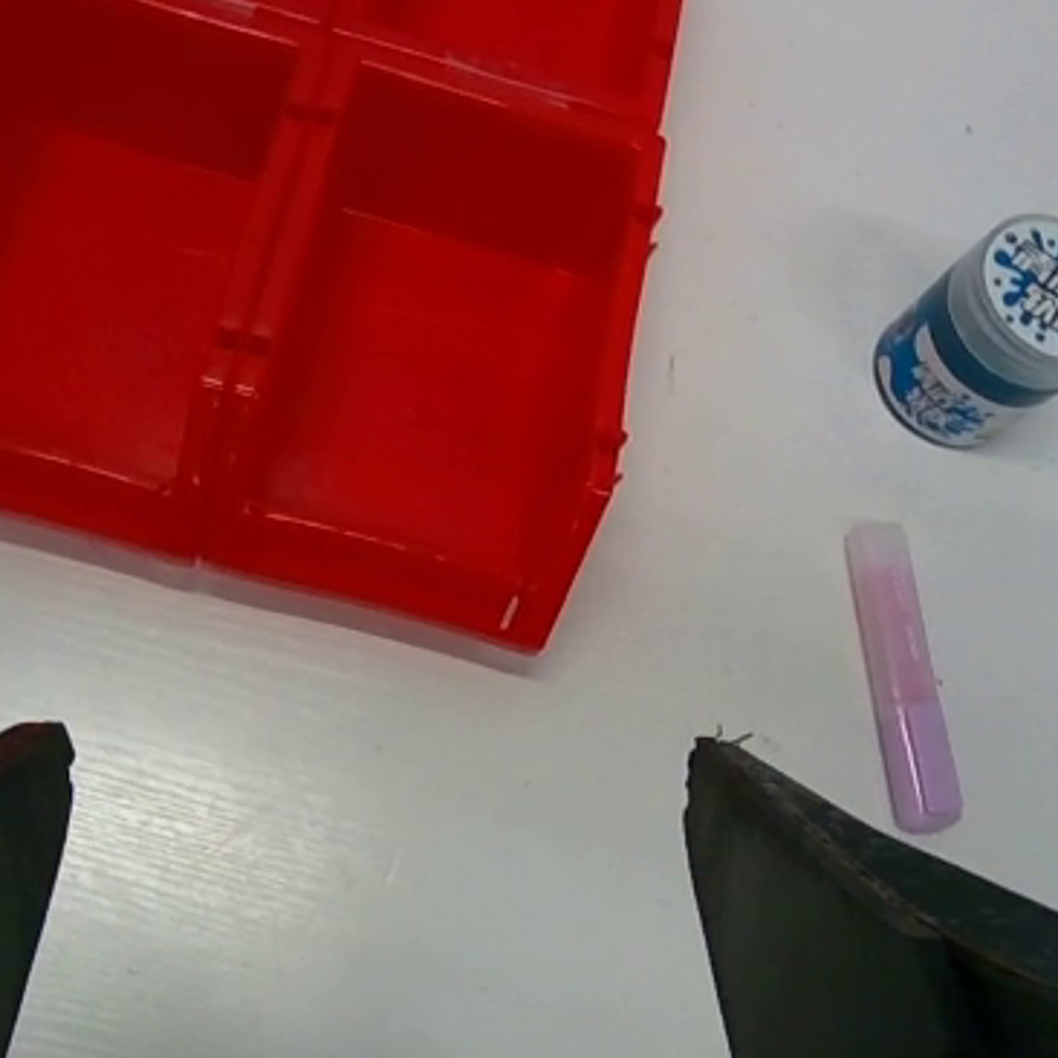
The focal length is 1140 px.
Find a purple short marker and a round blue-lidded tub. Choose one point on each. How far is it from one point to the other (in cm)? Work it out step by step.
Purple short marker: at (909, 706), depth ≈ 41.7 cm
Round blue-lidded tub: at (1036, 304), depth ≈ 40.6 cm
Offset across the image ≈ 15.2 cm
Depth offset = 41.7 − 40.6 = 1.1 cm
Straight-line distance = √(offset across the image² + depth offset²) = √(15.2² + 1.1²) = 15.2 cm
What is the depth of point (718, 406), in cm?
45.4
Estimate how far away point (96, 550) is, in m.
0.397
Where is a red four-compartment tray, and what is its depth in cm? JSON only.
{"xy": [247, 258], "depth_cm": 34.8}
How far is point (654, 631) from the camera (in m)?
0.423
